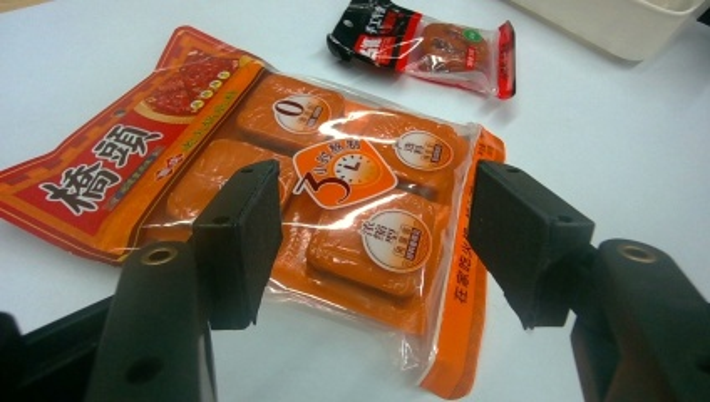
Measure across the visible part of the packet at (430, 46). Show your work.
Physical span ≈ 15.1 cm
Endpoints: (333, 29), (513, 61)
Span in pixels = √((513 - 333)² + (61 - 29)²) = 183 px
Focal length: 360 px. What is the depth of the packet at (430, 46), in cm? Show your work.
Distance = focal length · physical span / span in pixels = 360 · 15.1 / 183 = 29.7 cm
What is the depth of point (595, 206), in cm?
24.2
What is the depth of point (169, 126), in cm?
22.8
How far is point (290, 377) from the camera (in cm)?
16.2
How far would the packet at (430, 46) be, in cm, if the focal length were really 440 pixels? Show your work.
Distance = focal length · physical span / span in pixels = 440 · 15.1 / 183 = 36.3 cm
